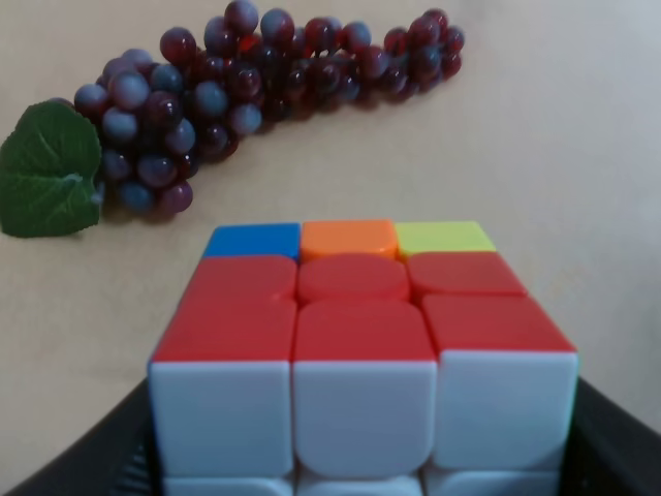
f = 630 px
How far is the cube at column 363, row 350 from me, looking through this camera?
~8cm

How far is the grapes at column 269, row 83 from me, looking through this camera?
~35cm

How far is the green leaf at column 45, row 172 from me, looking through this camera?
~30cm

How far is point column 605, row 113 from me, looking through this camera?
~43cm

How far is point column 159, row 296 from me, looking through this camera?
~32cm

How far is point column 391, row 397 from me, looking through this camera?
~8cm

